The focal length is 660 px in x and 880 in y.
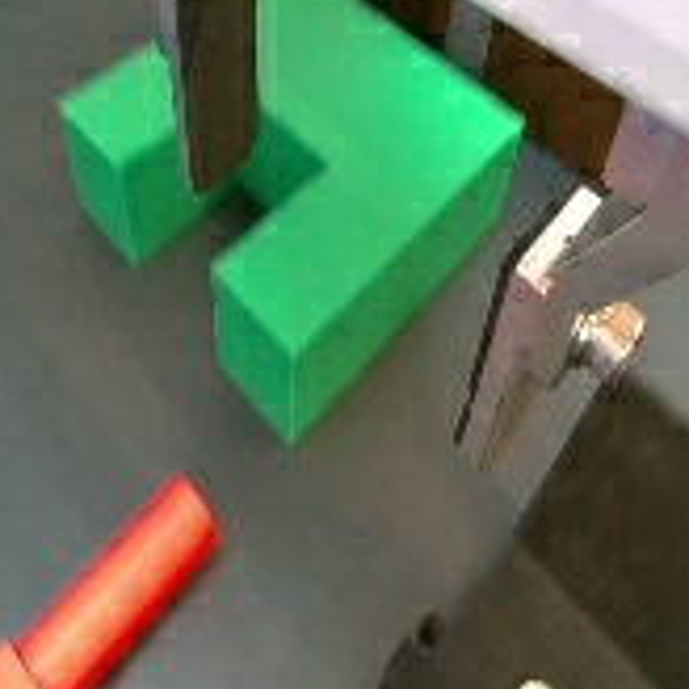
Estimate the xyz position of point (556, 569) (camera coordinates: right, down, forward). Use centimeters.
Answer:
(5.1, 4.0, 15.8)

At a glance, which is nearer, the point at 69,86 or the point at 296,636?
the point at 296,636

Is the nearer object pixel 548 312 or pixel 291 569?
pixel 548 312

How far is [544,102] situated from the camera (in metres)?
0.244

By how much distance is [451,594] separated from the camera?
0.531 ft

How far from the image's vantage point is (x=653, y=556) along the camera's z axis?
0.489 feet

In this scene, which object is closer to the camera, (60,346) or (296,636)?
(296,636)

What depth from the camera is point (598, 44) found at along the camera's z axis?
0.241 feet

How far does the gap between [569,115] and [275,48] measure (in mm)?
104

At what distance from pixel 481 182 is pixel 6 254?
148 mm

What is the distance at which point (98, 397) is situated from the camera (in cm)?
18.0

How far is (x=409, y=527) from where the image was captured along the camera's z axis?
17.0cm

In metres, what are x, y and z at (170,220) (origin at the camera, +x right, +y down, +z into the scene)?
(-0.056, -0.029, 0.208)

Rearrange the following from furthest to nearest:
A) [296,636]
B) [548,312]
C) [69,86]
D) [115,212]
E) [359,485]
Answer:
1. [69,86]
2. [115,212]
3. [359,485]
4. [296,636]
5. [548,312]

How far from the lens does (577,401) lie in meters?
0.196

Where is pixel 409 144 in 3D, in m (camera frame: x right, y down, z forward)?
(0.019, -0.044, 0.198)

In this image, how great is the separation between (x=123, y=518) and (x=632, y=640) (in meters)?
0.123

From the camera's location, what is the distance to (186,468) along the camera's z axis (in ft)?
0.562

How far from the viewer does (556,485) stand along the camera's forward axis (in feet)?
0.521

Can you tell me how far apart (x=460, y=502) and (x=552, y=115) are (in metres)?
0.122

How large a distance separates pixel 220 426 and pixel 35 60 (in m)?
0.150

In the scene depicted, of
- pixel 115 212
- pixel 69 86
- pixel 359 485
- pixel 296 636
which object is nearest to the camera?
pixel 296 636

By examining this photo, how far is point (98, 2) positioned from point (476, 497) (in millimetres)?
219
